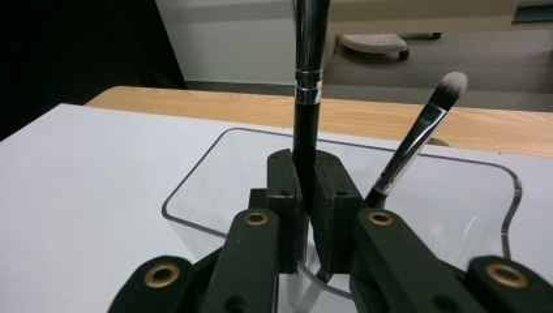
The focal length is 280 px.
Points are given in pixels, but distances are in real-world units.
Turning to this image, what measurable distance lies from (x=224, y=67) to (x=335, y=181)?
1.590m

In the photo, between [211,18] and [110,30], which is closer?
[110,30]

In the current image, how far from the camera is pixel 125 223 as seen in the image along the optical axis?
25.2 cm

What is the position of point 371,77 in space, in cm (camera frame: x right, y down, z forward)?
(52.6, -43.4, 156.3)

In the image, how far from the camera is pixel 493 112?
308mm

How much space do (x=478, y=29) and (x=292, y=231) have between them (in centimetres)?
136.2

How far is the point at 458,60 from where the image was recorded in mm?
1548

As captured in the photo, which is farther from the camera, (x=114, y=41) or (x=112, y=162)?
(x=114, y=41)

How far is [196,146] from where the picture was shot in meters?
0.321

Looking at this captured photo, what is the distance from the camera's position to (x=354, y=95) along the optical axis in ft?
4.784

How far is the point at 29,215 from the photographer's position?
282mm

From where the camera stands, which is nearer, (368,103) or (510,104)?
(368,103)

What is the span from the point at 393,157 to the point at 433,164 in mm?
19

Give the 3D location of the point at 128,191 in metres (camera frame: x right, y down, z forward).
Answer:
(-0.148, 0.035, 0.284)

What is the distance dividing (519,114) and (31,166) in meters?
0.566

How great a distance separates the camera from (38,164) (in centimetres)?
34.7

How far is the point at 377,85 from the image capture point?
149.4 cm

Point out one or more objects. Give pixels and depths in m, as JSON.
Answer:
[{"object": "makeup brush", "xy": [307, 118], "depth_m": 0.088}]
